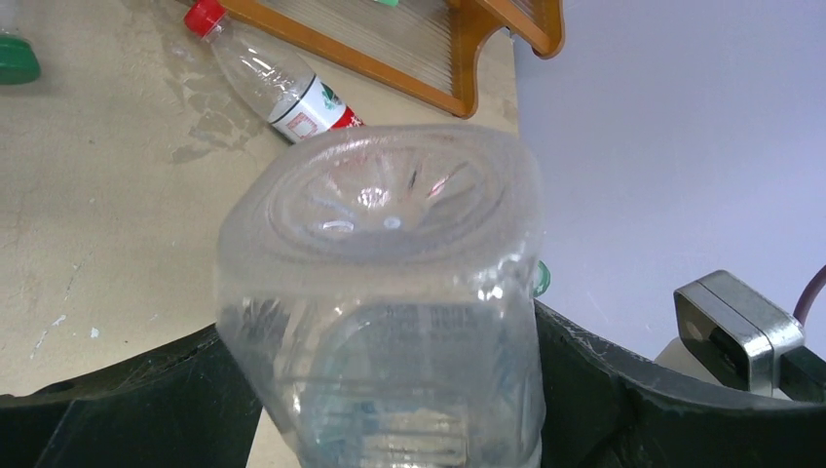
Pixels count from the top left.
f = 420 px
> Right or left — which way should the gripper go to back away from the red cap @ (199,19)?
right
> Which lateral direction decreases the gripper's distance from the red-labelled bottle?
left
